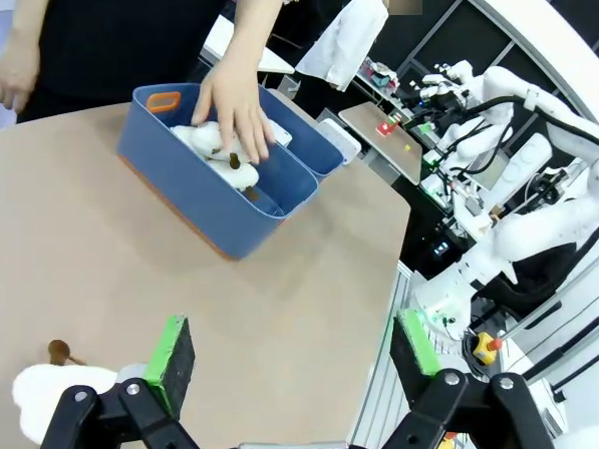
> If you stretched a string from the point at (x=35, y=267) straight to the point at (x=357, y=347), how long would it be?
The Euclidean distance from the point at (x=35, y=267) to the point at (x=357, y=347) measures 0.431 meters.
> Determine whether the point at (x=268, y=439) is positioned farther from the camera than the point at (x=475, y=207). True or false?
false
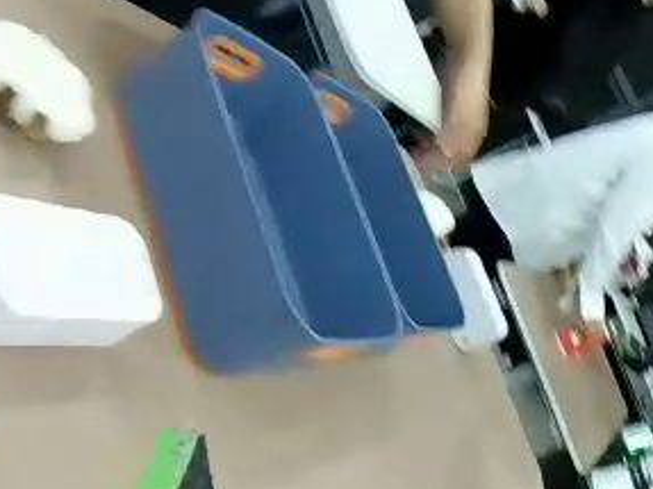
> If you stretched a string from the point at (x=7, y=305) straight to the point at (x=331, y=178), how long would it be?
The Euclidean distance from the point at (x=7, y=305) to the point at (x=331, y=178) measures 0.415 meters.
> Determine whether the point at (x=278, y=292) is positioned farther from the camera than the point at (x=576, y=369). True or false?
false
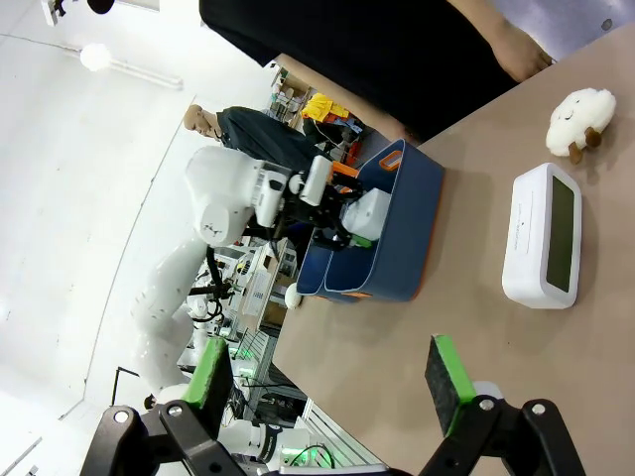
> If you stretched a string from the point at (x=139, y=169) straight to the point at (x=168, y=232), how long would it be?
The Euclidean distance from the point at (x=139, y=169) to the point at (x=168, y=232) measures 0.942 meters.
